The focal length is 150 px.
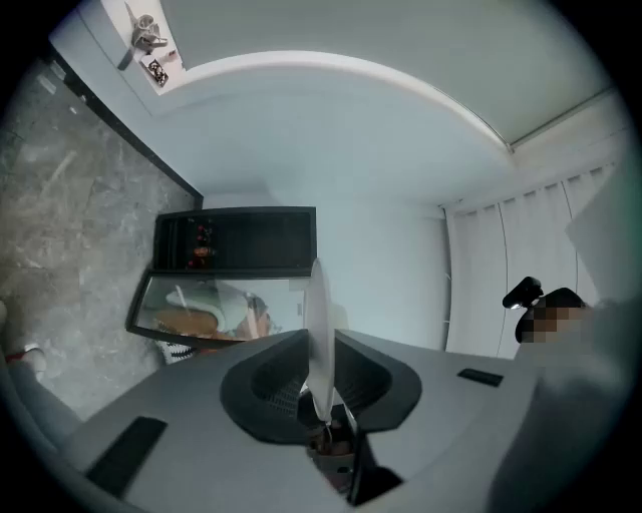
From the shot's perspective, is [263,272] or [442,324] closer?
[263,272]

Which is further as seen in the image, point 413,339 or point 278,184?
point 413,339

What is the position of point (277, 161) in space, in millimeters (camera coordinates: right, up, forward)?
(-261, 570, 797)

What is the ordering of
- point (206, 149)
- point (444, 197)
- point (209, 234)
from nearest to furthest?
point (206, 149) → point (209, 234) → point (444, 197)

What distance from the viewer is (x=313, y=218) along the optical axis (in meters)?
0.788

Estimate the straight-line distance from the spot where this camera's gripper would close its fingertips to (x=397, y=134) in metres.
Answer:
0.908

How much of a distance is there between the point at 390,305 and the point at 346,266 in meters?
0.598

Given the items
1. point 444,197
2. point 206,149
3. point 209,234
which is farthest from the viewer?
point 444,197

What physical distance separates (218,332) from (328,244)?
0.983m

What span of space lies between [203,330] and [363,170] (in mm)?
1286

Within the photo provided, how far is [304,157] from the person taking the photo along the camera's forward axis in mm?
785

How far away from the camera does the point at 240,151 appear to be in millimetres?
665

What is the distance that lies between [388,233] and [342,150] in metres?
0.906

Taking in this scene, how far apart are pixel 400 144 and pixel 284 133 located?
0.614 m

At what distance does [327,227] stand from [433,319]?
1.591 meters

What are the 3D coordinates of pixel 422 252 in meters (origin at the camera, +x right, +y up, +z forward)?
(1.086, 0.044, 1.443)

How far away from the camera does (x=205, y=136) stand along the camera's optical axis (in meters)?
0.499

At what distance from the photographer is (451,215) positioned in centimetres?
141.6

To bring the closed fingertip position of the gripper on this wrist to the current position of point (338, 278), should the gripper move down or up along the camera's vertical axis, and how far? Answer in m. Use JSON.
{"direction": "down", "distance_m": 0.125}

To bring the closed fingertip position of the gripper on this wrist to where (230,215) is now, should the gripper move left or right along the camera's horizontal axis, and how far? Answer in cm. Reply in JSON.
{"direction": "left", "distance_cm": 51.4}

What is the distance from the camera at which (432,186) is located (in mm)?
1076

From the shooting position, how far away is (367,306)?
1.305m

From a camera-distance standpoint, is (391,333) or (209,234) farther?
(391,333)

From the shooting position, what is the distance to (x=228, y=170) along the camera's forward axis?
80.5 cm

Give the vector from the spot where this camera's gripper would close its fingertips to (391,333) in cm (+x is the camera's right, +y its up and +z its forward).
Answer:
(69.8, -71.1, 123.4)

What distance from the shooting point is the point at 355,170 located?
0.932 meters

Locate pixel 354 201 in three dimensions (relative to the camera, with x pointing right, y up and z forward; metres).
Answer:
(0.305, 0.507, 1.321)
